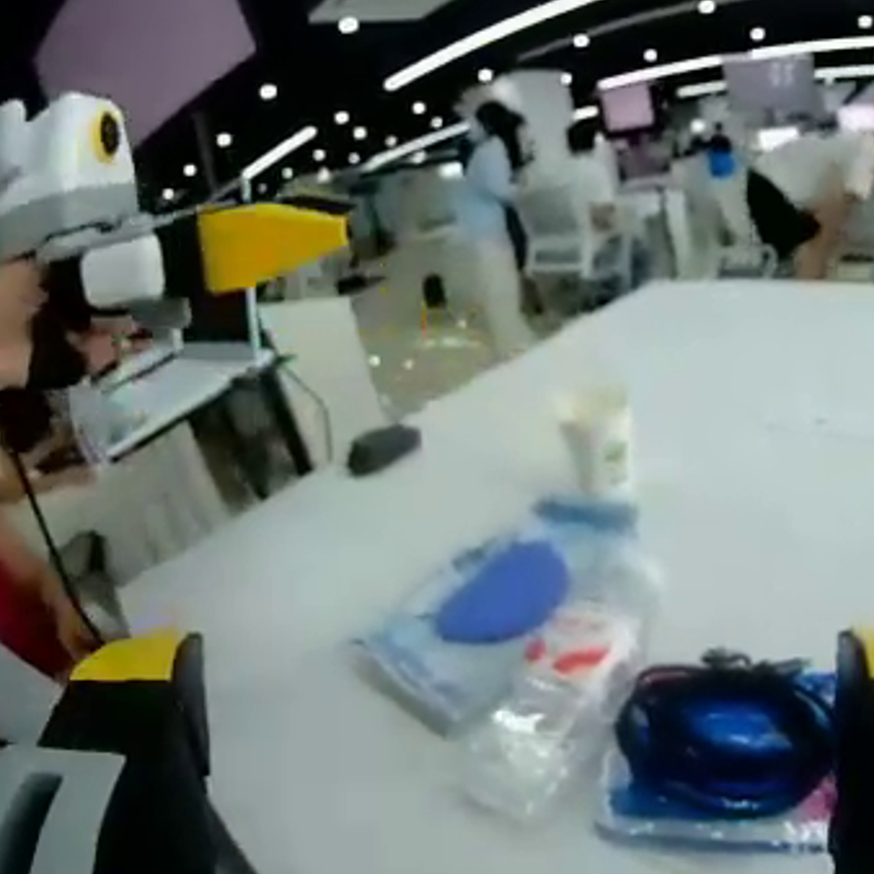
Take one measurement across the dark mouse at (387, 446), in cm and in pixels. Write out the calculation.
Actual span ≈ 9.4 cm
Endpoints: (347, 460), (421, 435)
Apparent span = √((421 − 347)² + (460 − 435)²) = 78 px
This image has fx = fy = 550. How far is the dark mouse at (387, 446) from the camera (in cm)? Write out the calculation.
Depth = focal length × actual span / apparent span = 550 × 9.4 / 78 = 66.3 cm
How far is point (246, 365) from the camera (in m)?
0.655
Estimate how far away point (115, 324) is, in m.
0.205
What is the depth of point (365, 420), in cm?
215.2
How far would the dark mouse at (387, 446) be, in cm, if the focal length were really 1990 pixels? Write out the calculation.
Depth = focal length × actual span / apparent span = 1990 × 9.4 / 78 = 239.8 cm
